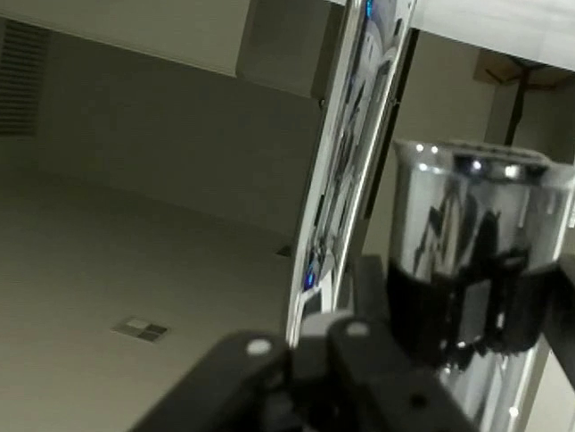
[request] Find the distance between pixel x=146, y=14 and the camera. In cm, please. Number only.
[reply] 494.2
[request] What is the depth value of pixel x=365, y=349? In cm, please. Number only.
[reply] 11.8
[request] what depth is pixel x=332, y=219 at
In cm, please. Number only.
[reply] 35.3
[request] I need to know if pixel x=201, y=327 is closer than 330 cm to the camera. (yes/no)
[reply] No
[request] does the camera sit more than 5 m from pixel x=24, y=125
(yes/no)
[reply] Yes
